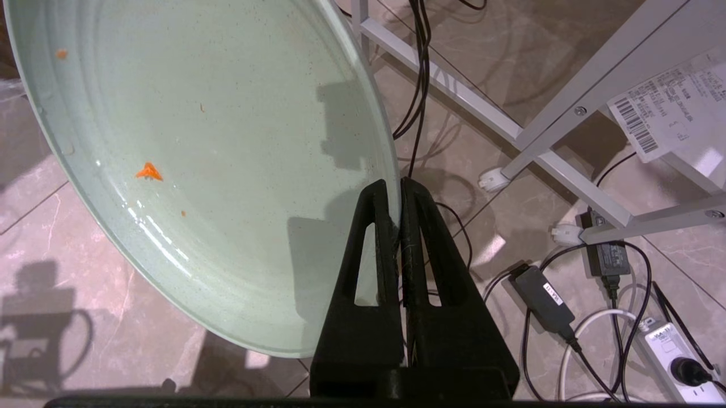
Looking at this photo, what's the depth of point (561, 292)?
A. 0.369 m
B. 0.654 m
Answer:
B.
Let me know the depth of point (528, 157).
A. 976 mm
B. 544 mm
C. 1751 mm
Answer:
B.
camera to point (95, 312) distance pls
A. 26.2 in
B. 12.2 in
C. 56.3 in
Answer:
A.
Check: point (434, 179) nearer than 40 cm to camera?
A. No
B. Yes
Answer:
A.
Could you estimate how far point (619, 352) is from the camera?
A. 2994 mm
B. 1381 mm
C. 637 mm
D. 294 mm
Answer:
C.
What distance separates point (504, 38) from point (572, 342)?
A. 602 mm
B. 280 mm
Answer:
A.
